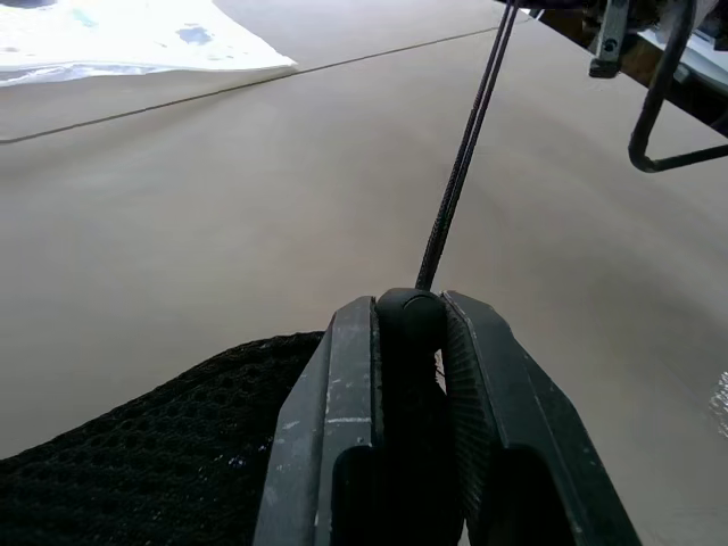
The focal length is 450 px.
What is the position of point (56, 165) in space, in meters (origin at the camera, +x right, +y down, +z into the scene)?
(-0.119, -0.043, 0.170)

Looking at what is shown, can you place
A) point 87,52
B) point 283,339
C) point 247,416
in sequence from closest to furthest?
point 247,416 → point 283,339 → point 87,52

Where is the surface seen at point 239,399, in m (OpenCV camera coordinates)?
(-0.023, 0.023, 0.084)

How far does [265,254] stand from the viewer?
0.574 ft

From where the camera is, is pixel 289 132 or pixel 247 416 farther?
pixel 289 132

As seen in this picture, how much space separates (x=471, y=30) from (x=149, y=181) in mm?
329

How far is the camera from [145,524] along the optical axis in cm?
6.6

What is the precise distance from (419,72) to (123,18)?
18.4cm

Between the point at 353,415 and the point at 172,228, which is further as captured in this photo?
the point at 172,228

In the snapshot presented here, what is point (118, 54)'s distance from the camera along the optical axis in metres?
0.209

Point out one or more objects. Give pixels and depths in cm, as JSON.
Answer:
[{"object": "black drawstring pouch", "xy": [148, 455], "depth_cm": 7.4}]

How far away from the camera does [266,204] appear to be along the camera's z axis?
193 millimetres

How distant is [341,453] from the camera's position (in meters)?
0.056

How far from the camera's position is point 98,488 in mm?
70

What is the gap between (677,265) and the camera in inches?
10.42

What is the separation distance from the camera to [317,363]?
7.1cm

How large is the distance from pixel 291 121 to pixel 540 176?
0.153m

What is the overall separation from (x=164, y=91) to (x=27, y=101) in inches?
2.23
